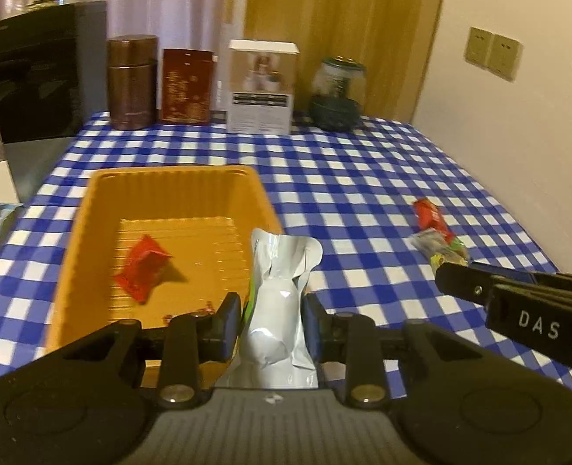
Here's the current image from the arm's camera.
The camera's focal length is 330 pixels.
How far into the scene is the point at (82, 189), counting from the camera? The point at (82, 189) sits about 17 inches away.
Is the point at (188, 189) or the point at (145, 105) the nearer one? Going with the point at (188, 189).
Identify whichever of the point at (83, 187) and the point at (495, 303) lies farther from the camera. Farther: the point at (83, 187)
Identify whichever of the point at (86, 20) and the point at (514, 369) lies farther from the camera. The point at (86, 20) sits farther back.
